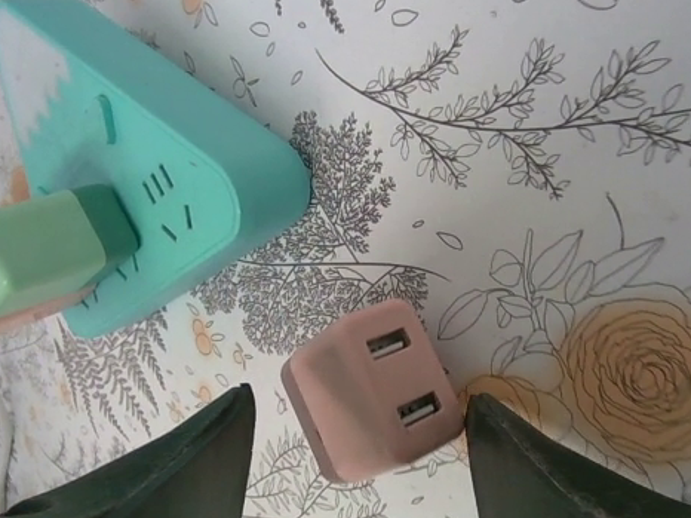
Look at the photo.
- If you spun the picture half a turn, which of the green plug located at <28, 251> or the teal triangular socket located at <171, 155> would sit higher in the frame?
= the green plug
- To give the teal triangular socket located at <171, 155> more sideways clearance from the green plug located at <28, 251>, which way should the teal triangular socket located at <171, 155> be slid in the image, left or right?
= right
